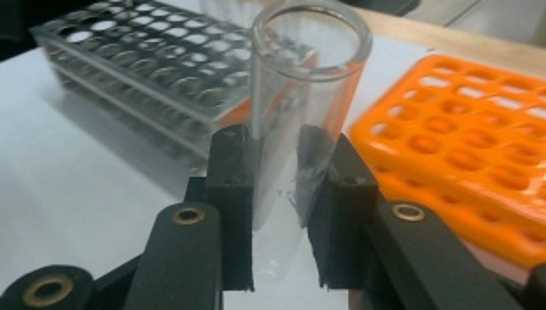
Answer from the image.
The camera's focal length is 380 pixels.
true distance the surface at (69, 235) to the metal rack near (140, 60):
13 centimetres
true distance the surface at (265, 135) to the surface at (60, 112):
35 centimetres
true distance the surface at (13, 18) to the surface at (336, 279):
19 centimetres
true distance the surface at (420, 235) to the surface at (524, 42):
216 centimetres
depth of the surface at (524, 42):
183 centimetres
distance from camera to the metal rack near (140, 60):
27 centimetres
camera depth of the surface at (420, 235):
7 centimetres
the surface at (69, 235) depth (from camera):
25 centimetres
